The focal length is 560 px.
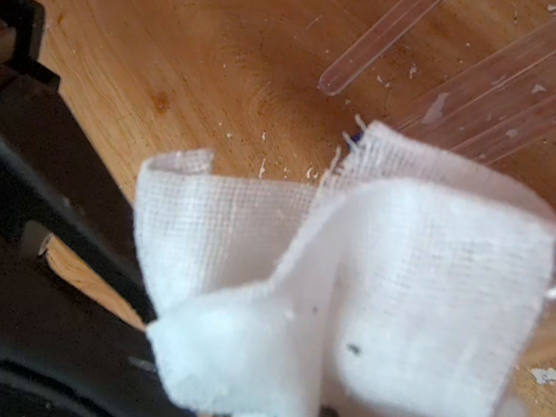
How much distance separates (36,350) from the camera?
0.329 ft

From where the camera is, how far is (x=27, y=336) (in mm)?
100

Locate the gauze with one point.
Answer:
(346, 296)

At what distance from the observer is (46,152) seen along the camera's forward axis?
0.116 meters

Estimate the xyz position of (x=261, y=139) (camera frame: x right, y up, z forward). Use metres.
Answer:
(-0.009, 0.038, 0.316)

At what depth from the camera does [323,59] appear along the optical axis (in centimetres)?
30.9

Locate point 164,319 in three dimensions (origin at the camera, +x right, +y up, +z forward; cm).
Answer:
(-1.8, -1.6, 9.3)

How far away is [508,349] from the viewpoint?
0.087 m

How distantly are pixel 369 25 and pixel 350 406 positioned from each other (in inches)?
9.76

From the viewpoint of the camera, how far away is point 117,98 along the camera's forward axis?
0.372m

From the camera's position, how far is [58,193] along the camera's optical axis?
113 millimetres

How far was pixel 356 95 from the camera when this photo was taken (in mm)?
296
